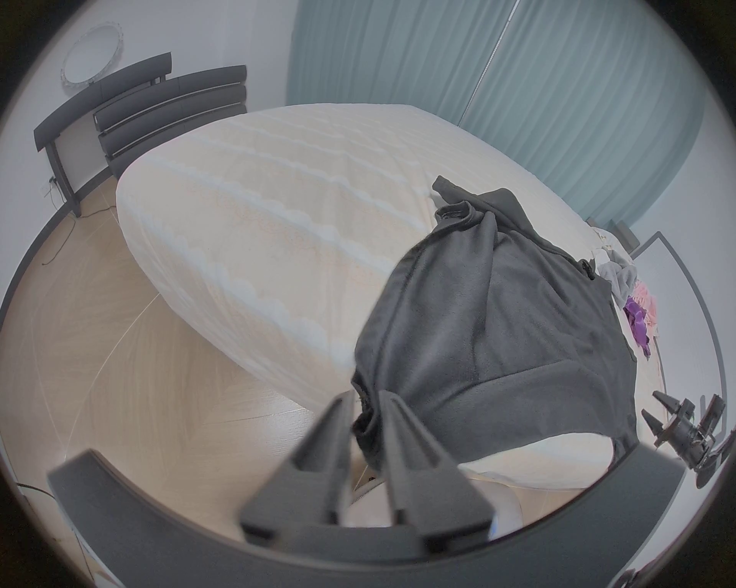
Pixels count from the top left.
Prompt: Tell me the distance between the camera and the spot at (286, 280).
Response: 13 centimeters

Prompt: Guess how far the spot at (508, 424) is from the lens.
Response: 10 centimeters

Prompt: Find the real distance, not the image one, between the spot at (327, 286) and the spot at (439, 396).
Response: 10 centimeters

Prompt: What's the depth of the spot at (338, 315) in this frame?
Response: 13 centimeters

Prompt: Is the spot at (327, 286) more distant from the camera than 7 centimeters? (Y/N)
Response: Y

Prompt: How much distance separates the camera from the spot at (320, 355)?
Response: 13 centimeters

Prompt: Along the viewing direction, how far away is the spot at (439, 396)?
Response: 10 centimeters

